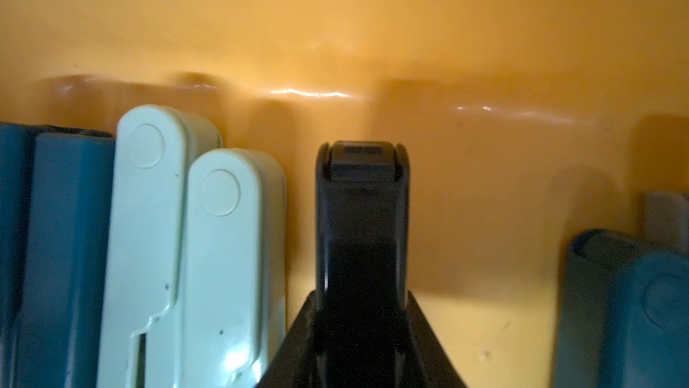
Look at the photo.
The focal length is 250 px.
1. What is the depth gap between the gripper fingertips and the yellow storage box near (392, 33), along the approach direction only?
5.6cm
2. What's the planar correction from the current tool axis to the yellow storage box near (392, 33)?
1.2cm to the right, then 8.4cm up
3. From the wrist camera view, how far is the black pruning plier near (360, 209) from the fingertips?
4.4cm
